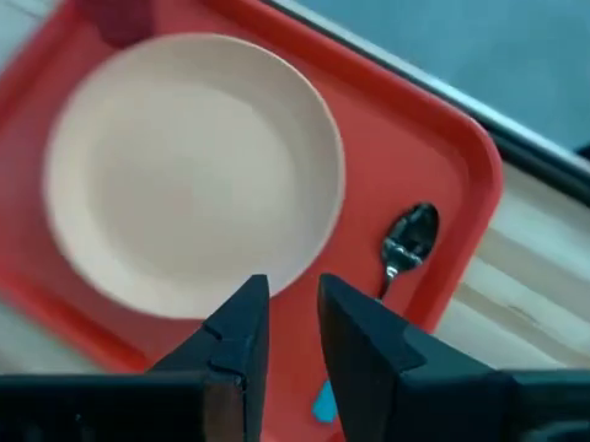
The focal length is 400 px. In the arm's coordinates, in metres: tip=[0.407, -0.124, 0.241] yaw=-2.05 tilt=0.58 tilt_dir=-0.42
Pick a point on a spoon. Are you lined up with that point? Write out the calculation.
Spoon: pixel (408, 243)
Where the gripper would land: (283, 305)
Offset right in the image ≈ 0.108 m
Offset up in the image ≈ 0.052 m
Image right, in the arm's axes = (cos(yaw), sin(yaw)) = (cos(-2.05), sin(-2.05)) = (-0.461, -0.887)
Image up, in the arm's axes = (-sin(yaw), cos(yaw)) = (0.887, -0.461)
Move = offset right × image right + offset up × image up = 0.108 × (-0.461, -0.887) + 0.052 × (0.887, -0.461) = (-0.004, -0.120) m
Target = tip + move = (0.407, -0.124) + (-0.004, -0.120) = (0.403, -0.244) m
Length of the move = √((-0.004)² + (-0.120)²) = 0.120 m
Lined up (within 0.02 m)? 0.120 ≥ 0.02, so no
